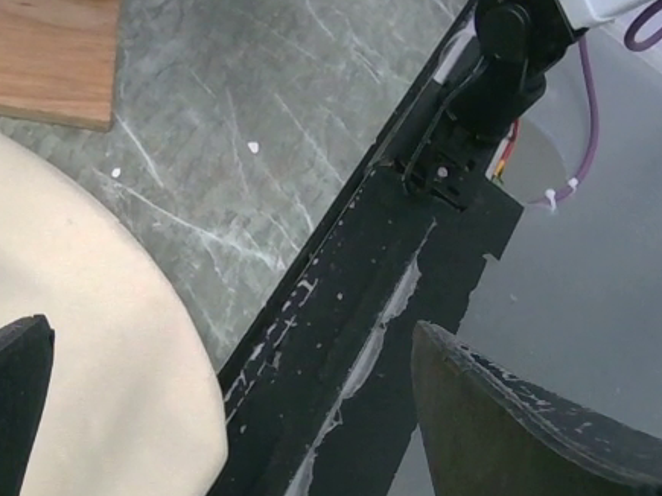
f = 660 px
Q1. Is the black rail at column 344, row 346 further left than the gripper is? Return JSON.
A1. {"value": false}

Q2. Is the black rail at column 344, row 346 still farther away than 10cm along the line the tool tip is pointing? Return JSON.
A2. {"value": true}

